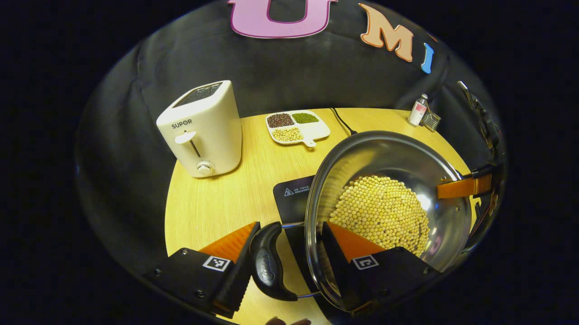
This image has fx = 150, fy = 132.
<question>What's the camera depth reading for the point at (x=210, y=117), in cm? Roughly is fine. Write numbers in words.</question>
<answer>eighteen centimetres</answer>
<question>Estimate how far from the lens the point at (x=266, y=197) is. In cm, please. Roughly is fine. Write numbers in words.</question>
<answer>twenty-four centimetres</answer>
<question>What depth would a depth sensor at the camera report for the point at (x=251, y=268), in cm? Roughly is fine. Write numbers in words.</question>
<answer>eight centimetres</answer>
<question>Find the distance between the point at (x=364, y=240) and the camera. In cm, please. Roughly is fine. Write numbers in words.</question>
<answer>nine centimetres</answer>
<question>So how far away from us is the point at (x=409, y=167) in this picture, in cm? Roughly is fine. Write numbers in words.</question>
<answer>nineteen centimetres</answer>
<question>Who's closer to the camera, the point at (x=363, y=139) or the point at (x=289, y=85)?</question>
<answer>the point at (x=363, y=139)</answer>
